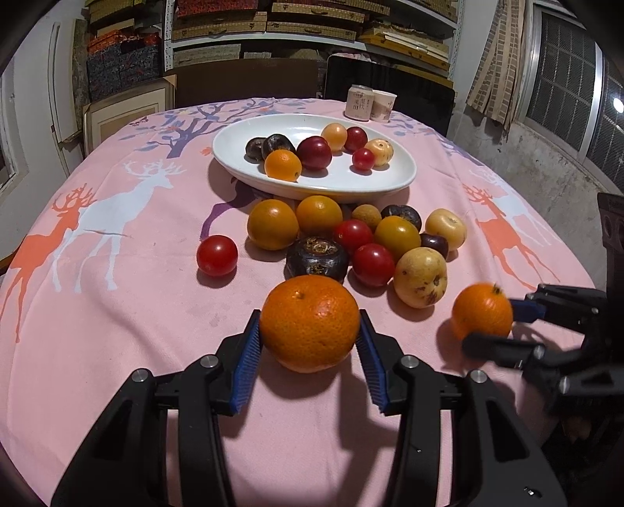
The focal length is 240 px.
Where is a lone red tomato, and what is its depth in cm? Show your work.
Location: (217, 256)
Edge pixels: (217, 234), (217, 278)
Size in pixels = 278 − 234 = 44 px
Real size ≈ 2.9 cm
Distance = focal length × real size / size in pixels = 240 × 2.9 / 44 = 15.8 cm
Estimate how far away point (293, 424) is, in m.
0.10
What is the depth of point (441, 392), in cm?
6.4
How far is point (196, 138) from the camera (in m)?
0.35
